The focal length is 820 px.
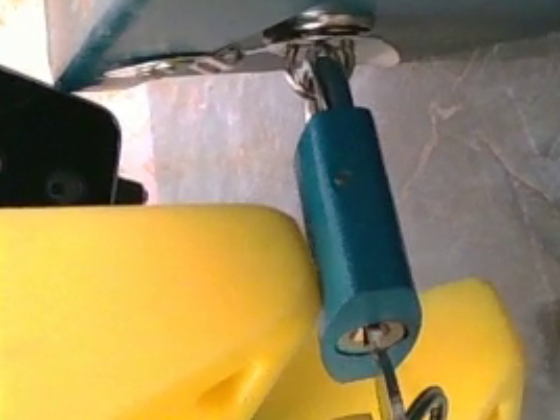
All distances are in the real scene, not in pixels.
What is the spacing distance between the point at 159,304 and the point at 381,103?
0.127m

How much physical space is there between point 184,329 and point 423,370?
53 mm

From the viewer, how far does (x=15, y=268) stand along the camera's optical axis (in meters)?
0.089

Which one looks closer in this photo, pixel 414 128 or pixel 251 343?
pixel 251 343

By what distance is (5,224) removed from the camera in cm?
9.2

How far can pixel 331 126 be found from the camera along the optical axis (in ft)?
0.295

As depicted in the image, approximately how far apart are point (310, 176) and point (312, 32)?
1.6 centimetres

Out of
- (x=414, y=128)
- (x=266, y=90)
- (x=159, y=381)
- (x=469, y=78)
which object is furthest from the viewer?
(x=266, y=90)

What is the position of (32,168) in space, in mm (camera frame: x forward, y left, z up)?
(179, 51, 9)

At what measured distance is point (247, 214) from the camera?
0.092m

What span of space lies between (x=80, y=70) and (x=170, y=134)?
42.3 centimetres

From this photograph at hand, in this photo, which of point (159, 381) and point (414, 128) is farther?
point (414, 128)

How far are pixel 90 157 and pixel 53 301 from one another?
4.17 inches

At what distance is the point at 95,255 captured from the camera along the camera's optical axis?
0.294 feet

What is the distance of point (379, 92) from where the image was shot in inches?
7.95

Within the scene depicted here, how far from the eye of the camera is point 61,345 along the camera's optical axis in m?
0.084

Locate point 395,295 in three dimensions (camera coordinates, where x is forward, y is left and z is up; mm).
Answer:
(84, -12, -9)

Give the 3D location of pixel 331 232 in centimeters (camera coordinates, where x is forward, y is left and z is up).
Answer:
(8.7, -0.6, -0.2)

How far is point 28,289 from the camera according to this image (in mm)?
88

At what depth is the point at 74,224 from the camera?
9.2cm

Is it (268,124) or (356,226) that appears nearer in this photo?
(356,226)

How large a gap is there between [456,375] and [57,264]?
6.3cm

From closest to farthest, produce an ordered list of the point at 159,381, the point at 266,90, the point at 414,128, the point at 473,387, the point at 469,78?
the point at 159,381, the point at 473,387, the point at 469,78, the point at 414,128, the point at 266,90
